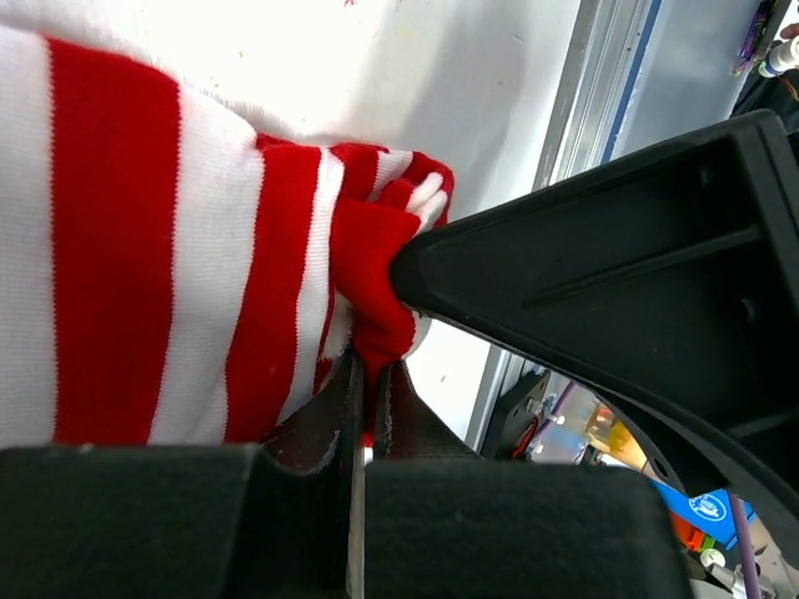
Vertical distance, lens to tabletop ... 8.5 cm
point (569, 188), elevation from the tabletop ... 4.9 cm
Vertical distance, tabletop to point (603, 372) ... 7.1 cm
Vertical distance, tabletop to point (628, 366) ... 7.5 cm
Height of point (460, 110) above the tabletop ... 0.0 cm
